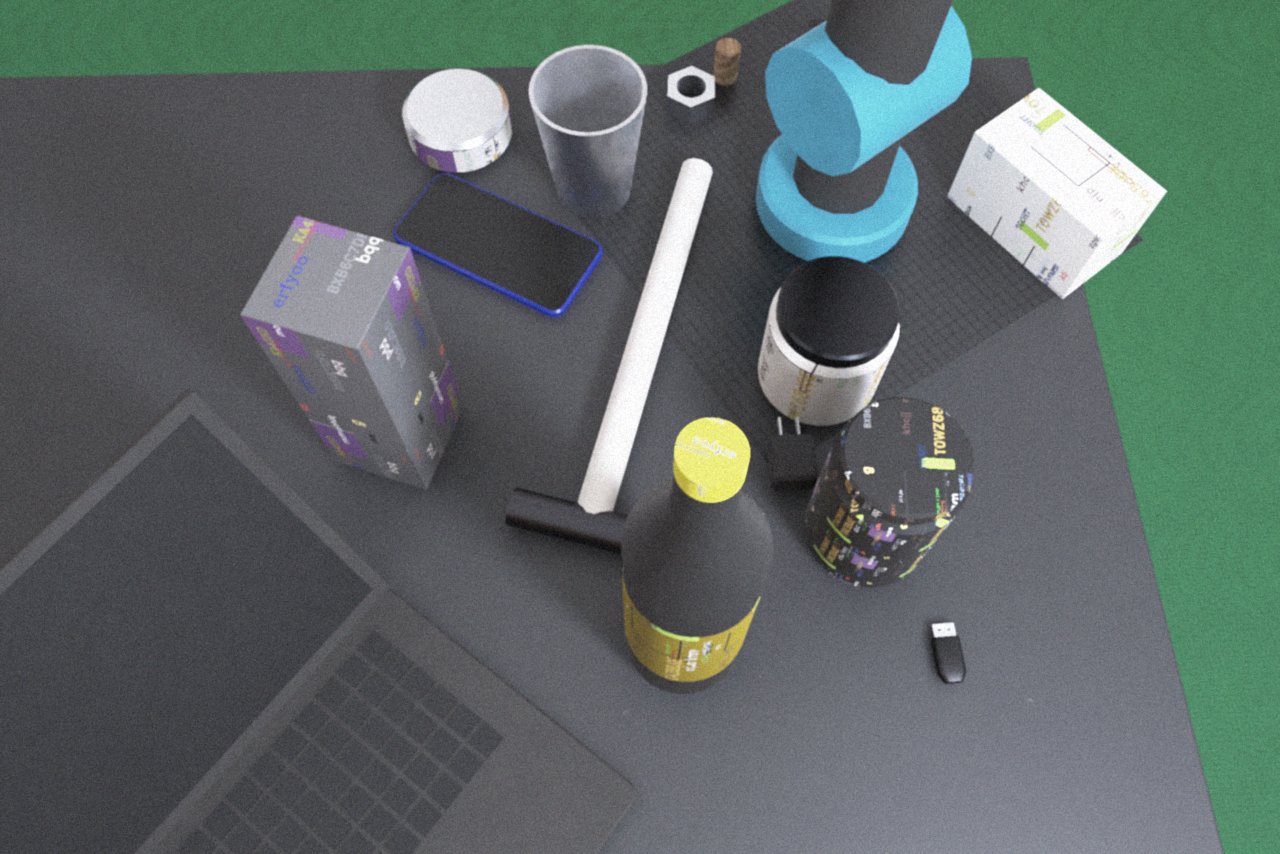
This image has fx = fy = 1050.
- Verify: the cylinder at <727, 61> has smaller depth from the camera than the box at <1052, 192>.
(A) Yes
(B) No
- B
- Which has more distance from the camera: the point at <816, 381> or the cup at <590, 105>?
(A) the point at <816, 381>
(B) the cup at <590, 105>
- B
- Tell me if the point at <562, 201> is farther away than the plug at <948, 653>.
(A) No
(B) Yes
- B
- Q: distance between the plug at <948, 653> and the cylinder at <727, 61>?
(A) 1073 mm
(B) 504 mm
(C) 236 mm
(D) 111 mm
- B
- How much farther from the viewer is the point at <541, 53> than the point at <658, 105>?
(A) 658 mm
(B) 1225 mm
- B
- what is distance of the point at <315, 788> to the camera
(A) 945 mm
(B) 638 mm
- B
- So how far away from us is the point at <949, 446> in this picture?
(A) 1021 mm
(B) 605 mm
(C) 359 mm
(D) 213 mm
- B
- Tell me the distance between the camera and the point at <79, 643>.
(A) 317 mm
(B) 557 mm
- B
